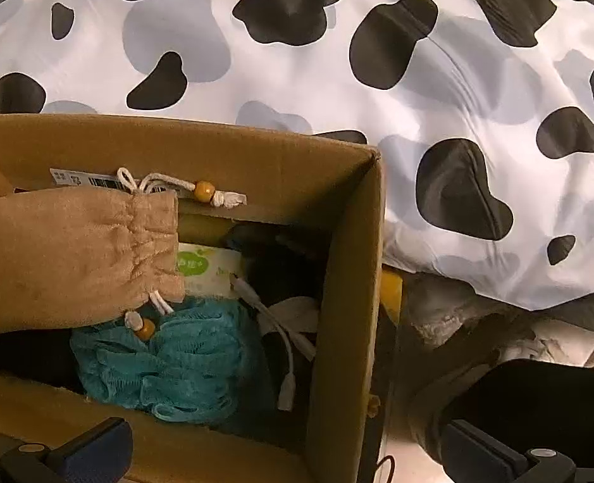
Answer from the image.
<question>What is the distance between the camera and the spot at pixel x=406, y=299 in centimetres?</question>
<answer>39.4</answer>
<question>What's farther from the viewpoint: the spot at pixel x=349, y=131 or the spot at pixel x=238, y=222?</question>
<answer>spot at pixel x=238, y=222</answer>
<question>What's the as-the-crow-flies distance from the spot at pixel x=238, y=222 to the spot at pixel x=446, y=108 in centimetres?</question>
<answer>15.8</answer>
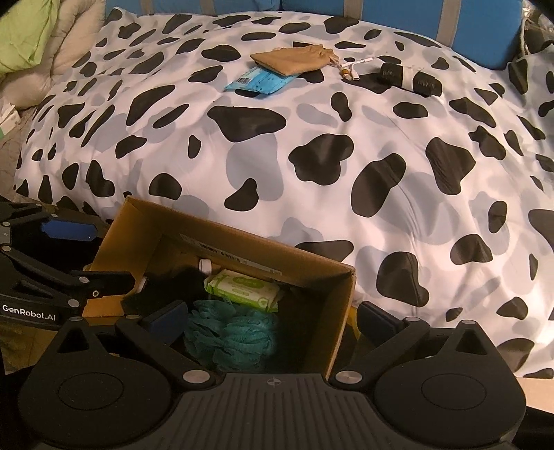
<question>What is the distance between the camera and the spot at pixel x=168, y=235 in centimetres?</question>
<answer>31.9</answer>
<question>What's farther from the viewpoint: the spot at pixel x=250, y=28 or the spot at pixel x=401, y=159?</question>
<answer>spot at pixel x=250, y=28</answer>
<question>What's the as-the-crow-flies distance from the spot at pixel x=222, y=208 to the spot at pixel x=282, y=211 in centimetres?</question>
<answer>6.7</answer>
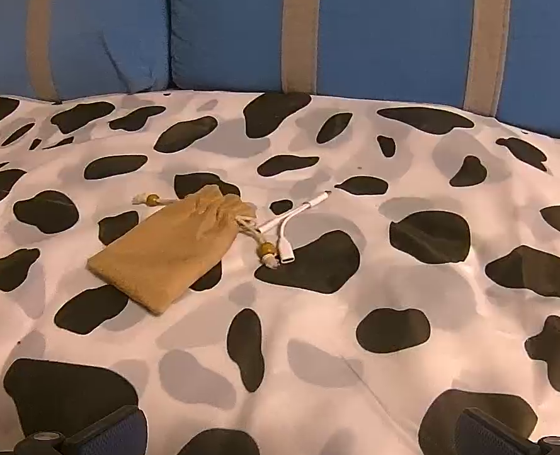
<question>What is the distance between the camera and the spot at pixel x=372, y=348 in centimetres?</question>
<answer>28.9</answer>
<question>What's farther from the viewpoint: the spot at pixel x=448, y=454 or the spot at pixel x=424, y=74?</question>
<answer>spot at pixel x=424, y=74</answer>
<question>What's the as-the-crow-flies distance from the spot at pixel x=342, y=108 to the spot at pixel x=424, y=74 in centimetres?</question>
<answer>10.4</answer>
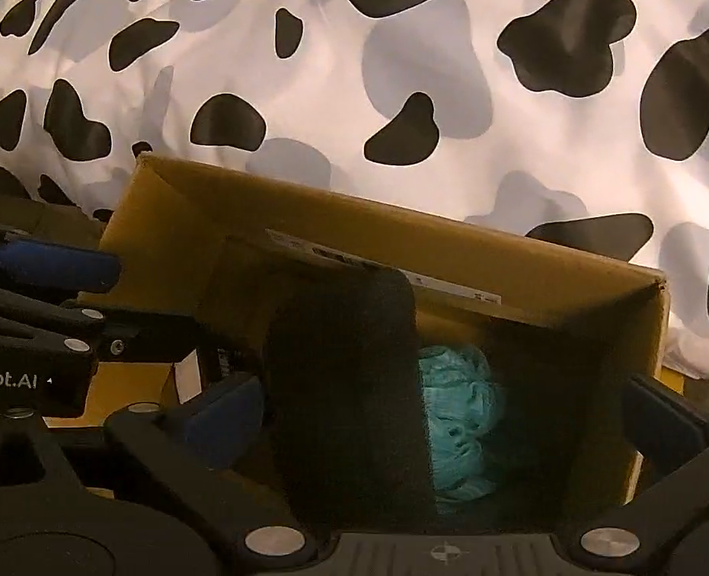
<question>What is the distance between the camera and the spot at pixel x=620, y=161 in centimetres?</question>
<answer>23.2</answer>
<question>What's farther from the viewpoint: the spot at pixel x=174, y=380 or the spot at pixel x=339, y=145?</question>
<answer>spot at pixel x=174, y=380</answer>
<question>What's the as-the-crow-flies distance from the spot at pixel x=446, y=321 to the spot at pixel x=384, y=185 in centimetres?</question>
<answer>7.9</answer>
